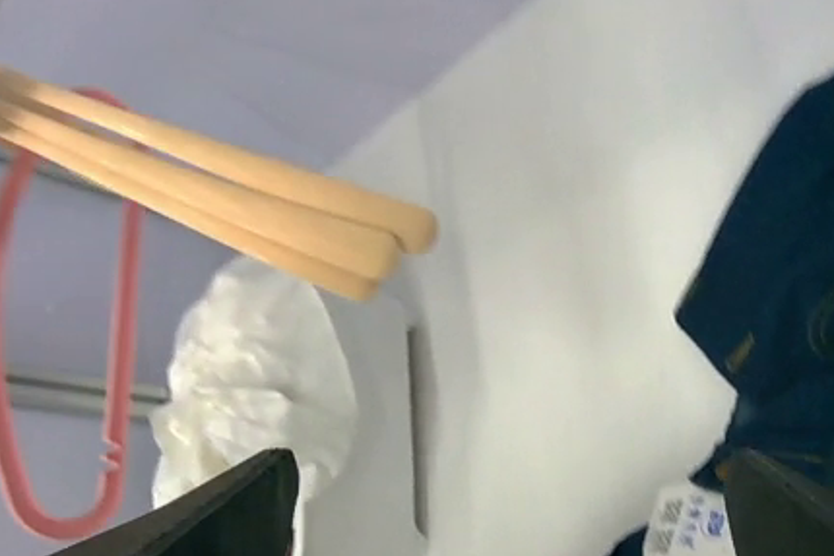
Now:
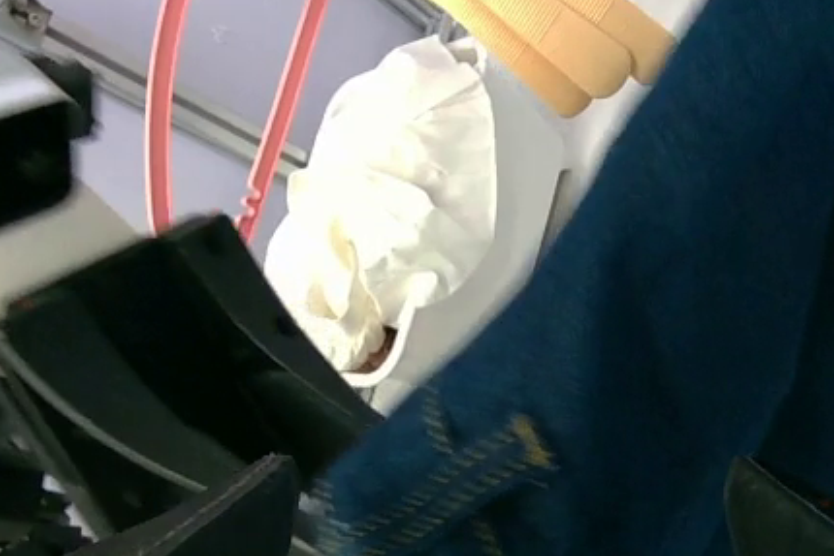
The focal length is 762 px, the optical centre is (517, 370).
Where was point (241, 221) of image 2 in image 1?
[107, 478]
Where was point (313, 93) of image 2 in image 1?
[159, 330]
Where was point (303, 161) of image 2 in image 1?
[163, 397]
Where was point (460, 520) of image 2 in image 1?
moved
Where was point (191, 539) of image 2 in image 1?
on the gripper
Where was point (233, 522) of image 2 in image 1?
on the gripper
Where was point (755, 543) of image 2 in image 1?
on the gripper
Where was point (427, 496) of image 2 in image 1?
moved
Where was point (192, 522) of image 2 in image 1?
on the gripper
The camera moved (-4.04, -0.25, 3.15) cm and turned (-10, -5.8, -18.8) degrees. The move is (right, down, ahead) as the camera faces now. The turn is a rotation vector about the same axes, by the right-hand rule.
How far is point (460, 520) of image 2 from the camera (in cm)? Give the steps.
In image 1: it moved, so can't triangulate
Depth ≈ 16.4 cm
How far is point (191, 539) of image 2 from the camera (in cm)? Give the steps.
In image 1: it moves with the camera, so can't triangulate
Depth ≈ 10.1 cm
